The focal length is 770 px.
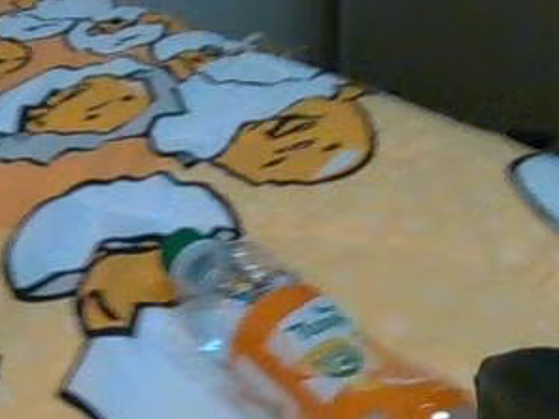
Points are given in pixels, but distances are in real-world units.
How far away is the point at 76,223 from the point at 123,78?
0.252 meters

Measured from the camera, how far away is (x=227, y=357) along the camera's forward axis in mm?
316

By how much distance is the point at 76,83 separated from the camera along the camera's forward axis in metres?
0.652

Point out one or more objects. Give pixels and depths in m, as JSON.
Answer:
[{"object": "bottle", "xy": [329, 372], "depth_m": 0.275}]

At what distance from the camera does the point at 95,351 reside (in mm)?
333

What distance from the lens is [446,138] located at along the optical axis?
1.690 feet

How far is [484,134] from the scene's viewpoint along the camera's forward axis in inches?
20.87

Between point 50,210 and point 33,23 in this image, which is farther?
point 33,23

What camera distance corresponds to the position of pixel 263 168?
0.486 m

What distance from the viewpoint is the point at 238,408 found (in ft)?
0.991

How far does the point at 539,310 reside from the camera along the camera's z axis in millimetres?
358

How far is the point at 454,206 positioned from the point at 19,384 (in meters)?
0.252

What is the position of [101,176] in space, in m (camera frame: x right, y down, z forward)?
(-0.115, -0.021, 0.490)

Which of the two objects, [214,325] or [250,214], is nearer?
[214,325]

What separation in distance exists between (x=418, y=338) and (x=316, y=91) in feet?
0.984

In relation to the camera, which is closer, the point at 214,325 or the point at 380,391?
the point at 380,391

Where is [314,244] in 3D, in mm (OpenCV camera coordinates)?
(18, 19, 406)

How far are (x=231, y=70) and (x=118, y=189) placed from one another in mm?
220
